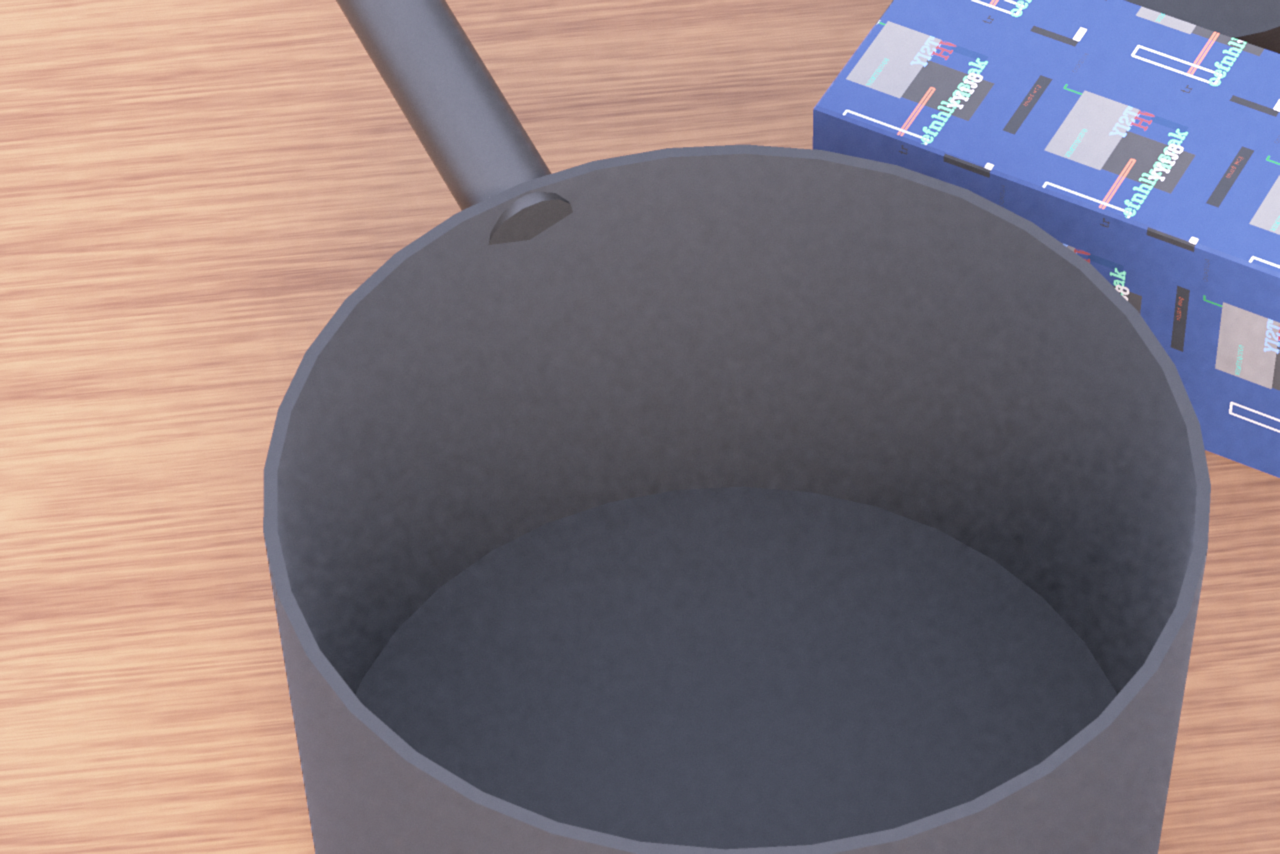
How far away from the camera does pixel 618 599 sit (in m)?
1.07

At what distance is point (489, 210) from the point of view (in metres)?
1.00

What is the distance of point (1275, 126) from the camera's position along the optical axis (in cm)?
107.7

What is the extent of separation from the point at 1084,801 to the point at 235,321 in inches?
12.27

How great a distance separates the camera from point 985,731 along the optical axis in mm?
1038

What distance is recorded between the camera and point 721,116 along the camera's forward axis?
118.1 cm

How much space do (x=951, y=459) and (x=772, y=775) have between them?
0.292 feet

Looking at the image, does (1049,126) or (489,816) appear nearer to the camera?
(489,816)

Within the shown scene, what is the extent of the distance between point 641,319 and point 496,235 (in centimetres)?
5.4

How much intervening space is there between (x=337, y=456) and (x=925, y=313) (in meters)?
0.14

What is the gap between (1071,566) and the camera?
104.5cm

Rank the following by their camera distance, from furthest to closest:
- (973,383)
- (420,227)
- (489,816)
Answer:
1. (420,227)
2. (973,383)
3. (489,816)

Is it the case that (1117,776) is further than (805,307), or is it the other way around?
(805,307)

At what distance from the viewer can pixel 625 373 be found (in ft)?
3.46

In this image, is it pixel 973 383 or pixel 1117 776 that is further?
pixel 973 383

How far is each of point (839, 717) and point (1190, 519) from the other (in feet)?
0.41

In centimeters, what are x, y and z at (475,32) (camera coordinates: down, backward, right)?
(-10.6, -120.4, -4.4)

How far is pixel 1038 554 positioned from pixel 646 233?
12.3cm

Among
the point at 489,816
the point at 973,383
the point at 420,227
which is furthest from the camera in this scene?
the point at 420,227

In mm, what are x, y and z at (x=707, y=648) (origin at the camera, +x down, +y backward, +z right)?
(52, -1056, 16)

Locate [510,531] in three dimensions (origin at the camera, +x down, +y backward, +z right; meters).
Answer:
(0.025, -1.077, -0.031)

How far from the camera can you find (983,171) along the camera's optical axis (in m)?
1.07

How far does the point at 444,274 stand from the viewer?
3.287 feet
